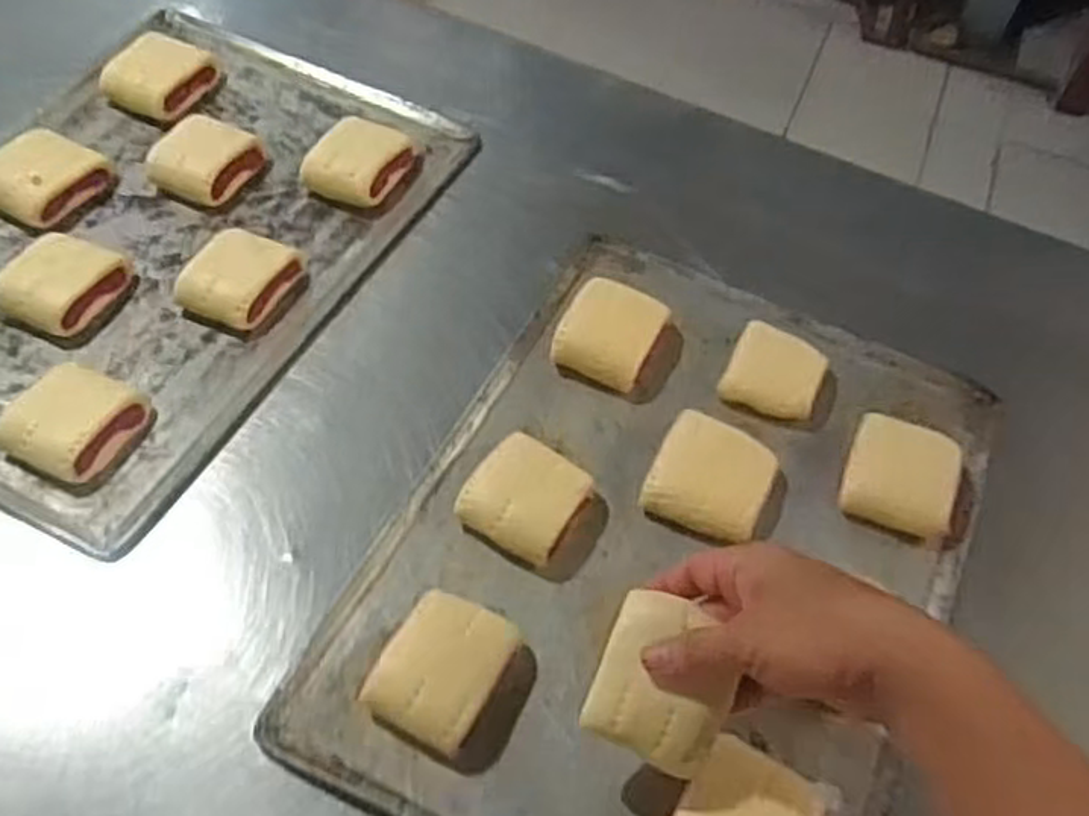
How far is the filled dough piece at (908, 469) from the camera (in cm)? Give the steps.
Edges: (846, 460), (958, 494)
Real span ~ 7.7 cm
Span in pixels = sqrt((958 - 846)**2 + (494 - 460)**2) = 117 px
Focal length ~ 1010 px
Distance from the camera = focal length * real span / span in pixels = 1010 * 7.7 / 117 = 66.5 cm
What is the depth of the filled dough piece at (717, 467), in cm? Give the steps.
Edges: (655, 455), (767, 502)
Real span ~ 7.8 cm
Span in pixels = sqrt((767 - 655)**2 + (502 - 455)**2) = 121 px
Distance from the camera = focal length * real span / span in pixels = 1010 * 7.8 / 121 = 65.1 cm
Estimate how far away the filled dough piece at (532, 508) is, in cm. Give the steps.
Edges: (553, 449), (491, 544)
Real span ~ 7.1 cm
Span in pixels = sqrt((553 - 491)**2 + (544 - 449)**2) = 113 px
Distance from the camera = focal length * real span / span in pixels = 1010 * 7.1 / 113 = 63.5 cm
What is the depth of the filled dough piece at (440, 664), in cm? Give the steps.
Edges: (479, 604), (403, 734)
Real span ~ 8.4 cm
Span in pixels = sqrt((479 - 403)**2 + (734 - 604)**2) = 151 px
Distance from the camera = focal length * real span / span in pixels = 1010 * 8.4 / 151 = 56.2 cm
